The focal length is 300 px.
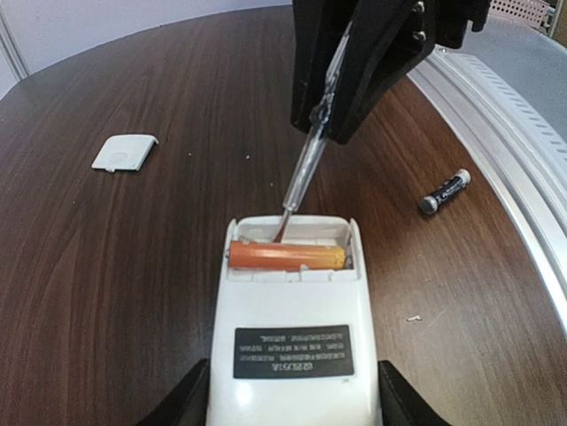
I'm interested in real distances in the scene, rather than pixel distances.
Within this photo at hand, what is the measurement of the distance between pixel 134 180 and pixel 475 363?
0.22m

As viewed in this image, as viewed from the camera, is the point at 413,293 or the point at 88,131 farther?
the point at 88,131

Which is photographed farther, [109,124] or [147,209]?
[109,124]

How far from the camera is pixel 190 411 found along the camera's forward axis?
2.75 inches

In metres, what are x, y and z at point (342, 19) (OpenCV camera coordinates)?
(0.019, -0.076, 0.094)

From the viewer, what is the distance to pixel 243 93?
9.41 inches

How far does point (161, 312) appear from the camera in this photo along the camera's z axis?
127mm

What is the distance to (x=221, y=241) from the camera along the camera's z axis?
0.15m

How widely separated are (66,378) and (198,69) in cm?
29.9

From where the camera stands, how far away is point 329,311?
0.308 feet

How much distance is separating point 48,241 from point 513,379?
0.28m

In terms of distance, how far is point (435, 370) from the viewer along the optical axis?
10.5 centimetres

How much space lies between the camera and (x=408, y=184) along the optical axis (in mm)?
168

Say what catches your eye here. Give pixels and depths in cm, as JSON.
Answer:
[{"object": "metal rail", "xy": [505, 160], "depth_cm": 17.8}, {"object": "dark battery", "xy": [443, 192], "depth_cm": 15.1}, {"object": "white cover", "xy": [124, 152], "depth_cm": 19.6}, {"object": "orange battery", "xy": [288, 256], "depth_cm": 10.7}, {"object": "table", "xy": [106, 284], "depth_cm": 13.7}, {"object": "remote control", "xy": [292, 311], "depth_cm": 9.4}]

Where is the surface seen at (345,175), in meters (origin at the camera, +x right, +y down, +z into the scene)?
(0.032, -0.027, 0.173)

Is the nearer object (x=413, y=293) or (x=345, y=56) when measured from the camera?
(x=345, y=56)

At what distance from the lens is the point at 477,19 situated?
0.10 meters

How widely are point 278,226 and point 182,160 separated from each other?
106 millimetres
